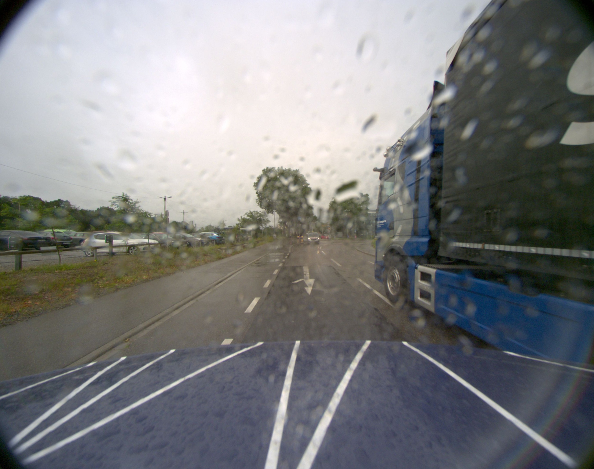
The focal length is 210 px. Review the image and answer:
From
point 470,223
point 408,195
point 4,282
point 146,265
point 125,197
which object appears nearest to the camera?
point 470,223

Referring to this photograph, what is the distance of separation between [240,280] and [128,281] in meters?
3.41

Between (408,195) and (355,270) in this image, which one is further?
(355,270)

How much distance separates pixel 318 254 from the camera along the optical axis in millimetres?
15168

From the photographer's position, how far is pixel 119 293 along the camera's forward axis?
18.4 feet

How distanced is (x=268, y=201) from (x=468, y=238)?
71941 mm

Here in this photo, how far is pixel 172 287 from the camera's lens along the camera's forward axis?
6503 mm

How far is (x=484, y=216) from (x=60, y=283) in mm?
8845

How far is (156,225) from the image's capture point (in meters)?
10.9

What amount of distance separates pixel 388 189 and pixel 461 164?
2120mm

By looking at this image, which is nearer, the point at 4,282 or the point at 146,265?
the point at 4,282

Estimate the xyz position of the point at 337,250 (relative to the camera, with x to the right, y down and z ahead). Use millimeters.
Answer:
(3482, 1195, 18297)

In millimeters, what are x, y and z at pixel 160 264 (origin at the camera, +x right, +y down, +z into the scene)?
(-5704, 1164, 8654)

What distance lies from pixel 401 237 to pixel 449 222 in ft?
4.35

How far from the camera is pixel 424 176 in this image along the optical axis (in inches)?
134

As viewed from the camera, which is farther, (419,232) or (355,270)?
(355,270)

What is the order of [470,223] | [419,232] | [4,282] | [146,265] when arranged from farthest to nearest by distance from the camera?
1. [146,265]
2. [4,282]
3. [419,232]
4. [470,223]

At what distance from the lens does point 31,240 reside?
15.3m

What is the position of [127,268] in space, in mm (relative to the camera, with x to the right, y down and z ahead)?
(-6055, 1122, 7426)

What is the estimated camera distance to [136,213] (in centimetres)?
1035

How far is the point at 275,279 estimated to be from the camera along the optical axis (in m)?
7.68

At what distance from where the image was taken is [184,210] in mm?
56828

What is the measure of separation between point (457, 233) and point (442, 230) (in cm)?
32
